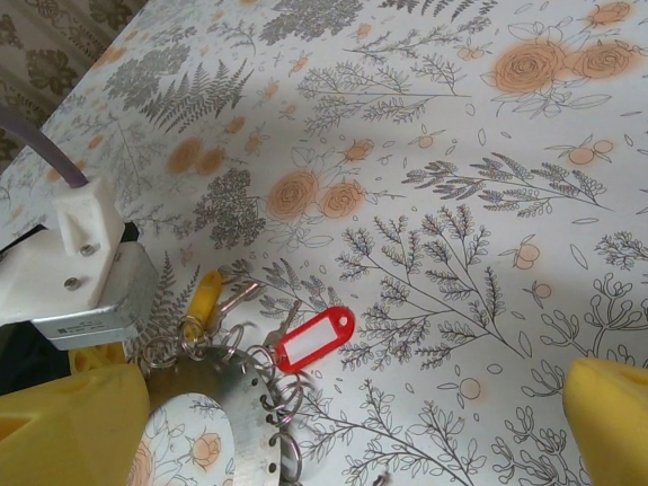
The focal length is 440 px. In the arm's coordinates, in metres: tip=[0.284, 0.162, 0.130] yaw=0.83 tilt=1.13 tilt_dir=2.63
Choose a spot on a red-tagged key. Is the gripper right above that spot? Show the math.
Red-tagged key: pixel (313, 338)
Where the gripper would land: (478, 454)
Gap right in the picture ≈ -0.079 m
Gap up in the picture ≈ 0.062 m
Picture right, in the arm's axes = (cos(yaw), sin(yaw)) = (cos(0.83), sin(0.83)) = (0.675, 0.738)
Picture up, in the arm's axes = (-sin(yaw), cos(yaw)) = (-0.738, 0.675)
Move = gap right × picture right + gap up × picture up = -0.079 × (0.675, 0.738) + 0.062 × (-0.738, 0.675) = (-0.099, -0.016) m
Target = tip + move = (0.284, 0.162) + (-0.099, -0.016) = (0.185, 0.146) m
Length of the move = √((-0.099)² + (-0.016)²) = 0.100 m
Lined up (within 0.02 m)? 0.100 ≥ 0.02, so no
